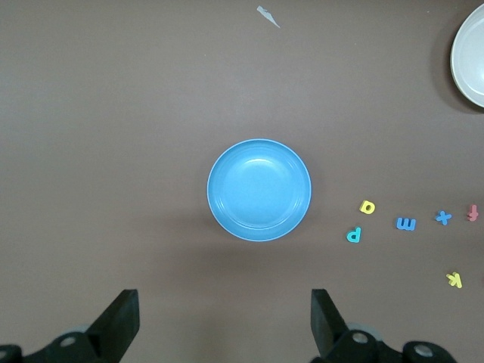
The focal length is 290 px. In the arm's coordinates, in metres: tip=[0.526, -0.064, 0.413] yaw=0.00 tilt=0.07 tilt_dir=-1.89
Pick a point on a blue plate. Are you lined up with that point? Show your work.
Blue plate: pixel (259, 190)
Where the gripper would land: (243, 183)
Offset right in the image ≈ 0.029 m
Offset up in the image ≈ -0.014 m
Image right, in the arm's axes = (cos(yaw), sin(yaw)) = (cos(0.00), sin(0.00)) = (1.000, 0.000)
Image up, in the arm's axes = (-sin(yaw), cos(yaw)) = (0.000, 1.000)
Move = offset right * image right + offset up * image up = 0.029 * (1.000, 0.000) + (-0.014) * (0.000, 1.000) = (0.029, -0.014) m
Goal = tip + move = (0.526, -0.064) + (0.029, -0.014) = (0.555, -0.078) m
Length of the move = sqrt(0.029^2 + (-0.014)^2) = 0.032 m
Lined up (within 0.02 m)? 0.032 >= 0.02, so no
